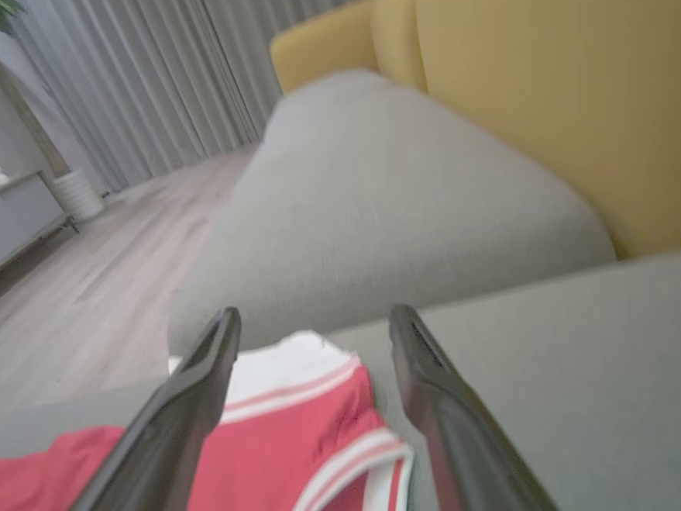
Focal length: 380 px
[request] Could you tell me how far apart the spot at <164, 435> and the spot at <162, 350> really are?
[reply] 1.1 m.
[request] Pick the farther one: the spot at <187, 125> or the spot at <87, 316>.
[reply] The spot at <187, 125>.
[request] Quick one: depth of the spot at <216, 85>?
[reply] 3.3 m.
[request] I want to know how far the spot at <222, 146> is from the camera.
[reply] 3.5 m.
[request] Check the photo: how much farther is the spot at <525, 107> than the spot at <164, 435>?
[reply] 0.6 m.
[request] The spot at <162, 350> — depth?
[reply] 1.0 m.
[request] Could you work out the distance between the spot at <216, 85> and the spot at <525, 107>?
[reply] 3.2 m.
